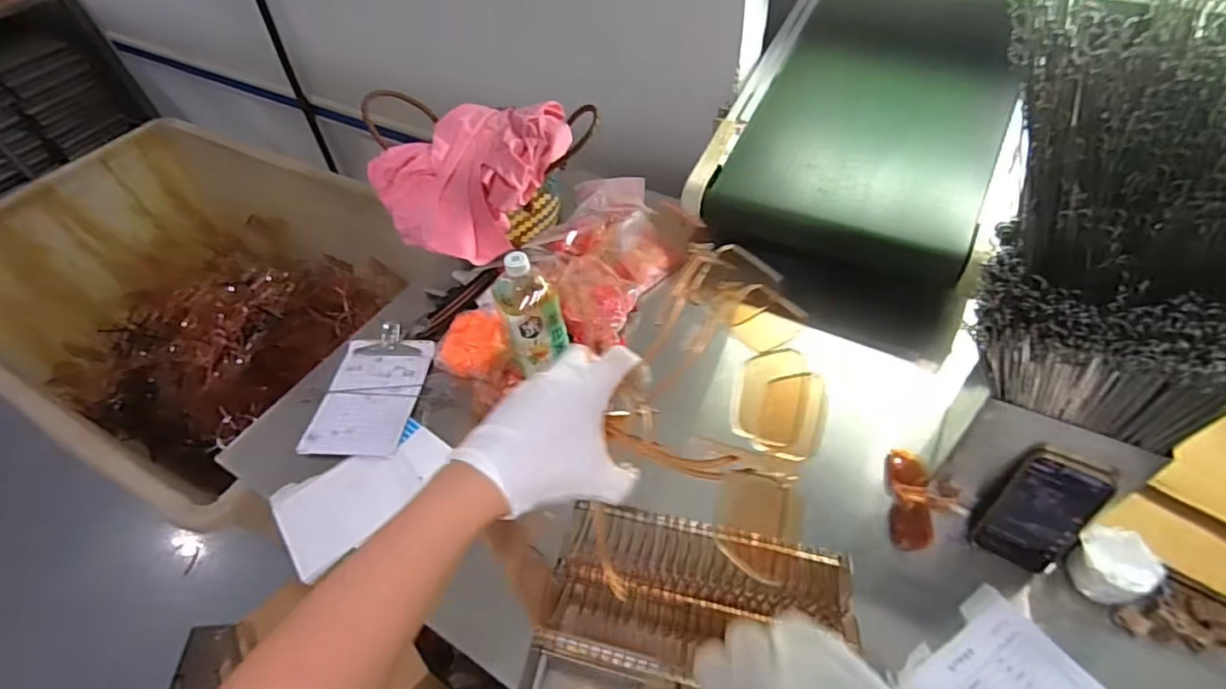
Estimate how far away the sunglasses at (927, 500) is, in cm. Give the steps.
Opposite edges: (906, 450), (906, 551)
Actual span ≈ 13.2 cm
Span in pixels = 551 − 450 = 101 px
Focal length ≈ 570 px
Distance = focal length × actual span ÷ span in pixels = 570 × 13.2 ÷ 101 = 74.5 cm
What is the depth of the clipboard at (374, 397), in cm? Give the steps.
Opposite edges: (395, 321), (326, 455)
Actual span ≈ 23.2 cm
Span in pixels = √((395 − 326)² + (455 − 321)²) = 151 px
Distance = focal length × actual span ÷ span in pixels = 570 × 23.2 ÷ 151 = 87.6 cm
